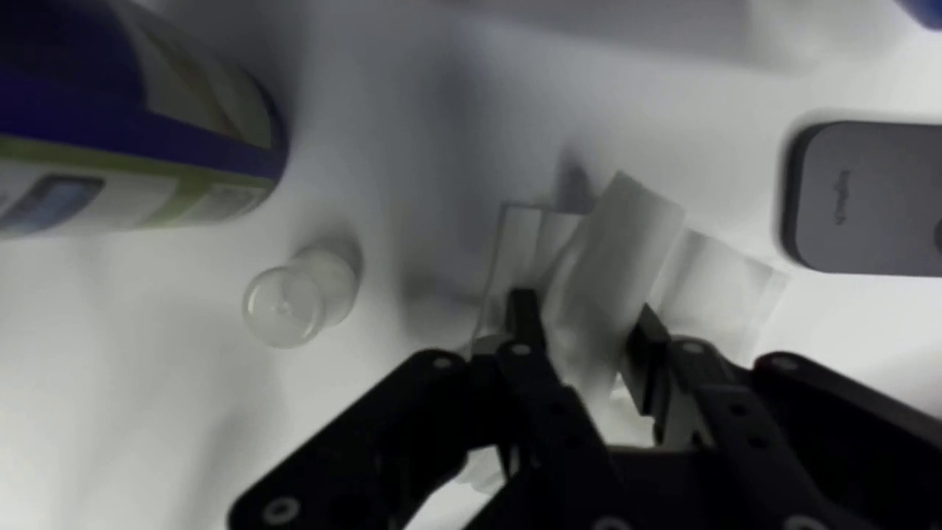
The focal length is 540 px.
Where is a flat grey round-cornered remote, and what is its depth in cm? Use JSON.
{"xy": [876, 199], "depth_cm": 16.4}
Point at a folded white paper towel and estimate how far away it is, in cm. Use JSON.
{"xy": [625, 235], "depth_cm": 15.5}
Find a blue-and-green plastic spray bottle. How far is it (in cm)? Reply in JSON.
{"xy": [185, 140], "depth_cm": 10.8}
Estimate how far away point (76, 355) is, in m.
0.174
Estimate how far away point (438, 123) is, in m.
0.167
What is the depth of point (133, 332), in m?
0.174
